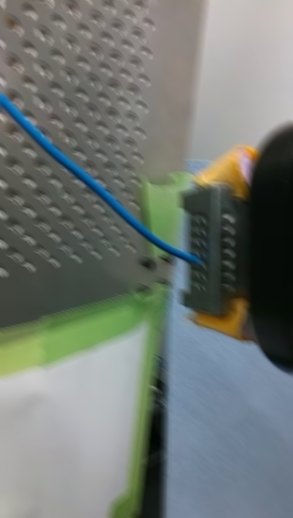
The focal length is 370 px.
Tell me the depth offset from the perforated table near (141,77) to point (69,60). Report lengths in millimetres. -48 millimeters
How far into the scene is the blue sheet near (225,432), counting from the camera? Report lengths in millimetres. 490 millimeters
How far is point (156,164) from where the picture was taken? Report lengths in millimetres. 340 millimeters
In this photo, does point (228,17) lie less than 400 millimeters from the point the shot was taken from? no
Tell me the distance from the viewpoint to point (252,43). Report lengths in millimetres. 681 millimeters
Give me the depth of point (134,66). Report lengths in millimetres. 294 millimeters
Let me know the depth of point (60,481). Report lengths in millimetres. 367 millimeters
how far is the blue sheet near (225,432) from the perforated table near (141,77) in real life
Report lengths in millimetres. 435 millimeters
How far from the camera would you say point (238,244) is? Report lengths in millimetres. 118 millimeters
